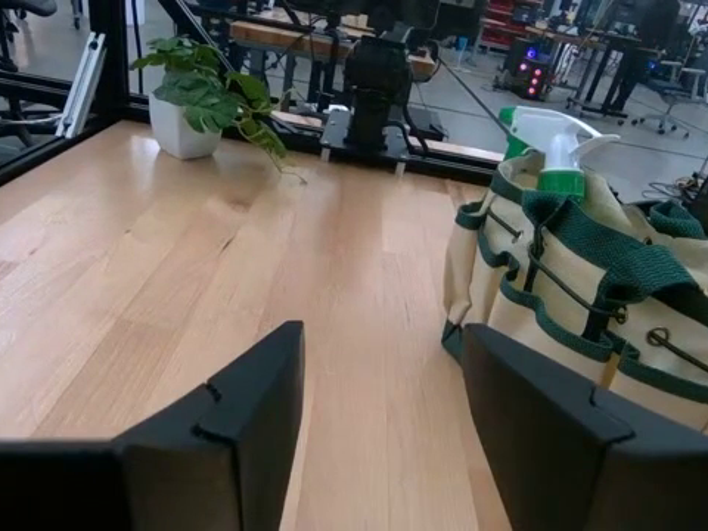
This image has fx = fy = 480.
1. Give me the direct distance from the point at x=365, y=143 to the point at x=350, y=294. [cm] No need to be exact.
34cm.
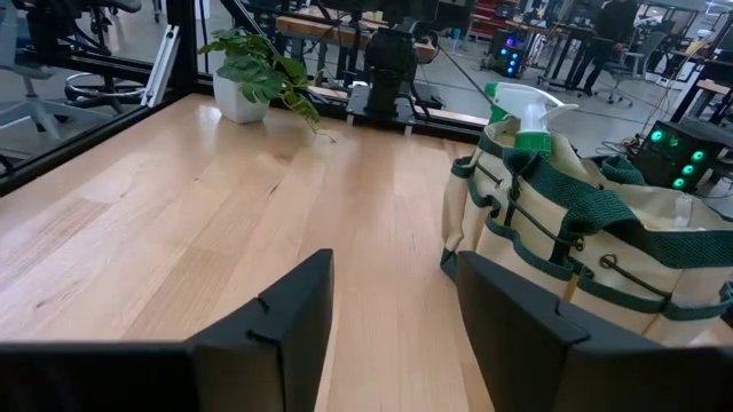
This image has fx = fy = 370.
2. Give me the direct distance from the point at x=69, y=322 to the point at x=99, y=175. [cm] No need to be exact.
21cm.
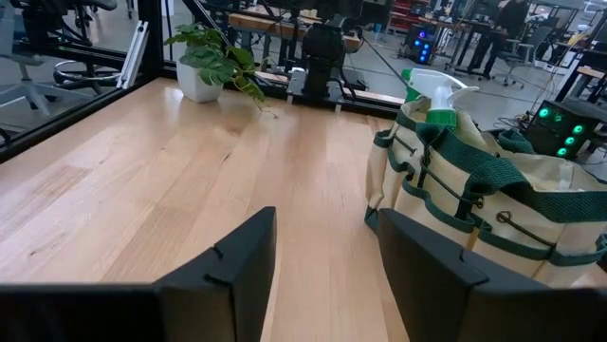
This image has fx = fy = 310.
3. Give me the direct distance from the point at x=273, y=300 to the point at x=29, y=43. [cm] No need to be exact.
78cm.
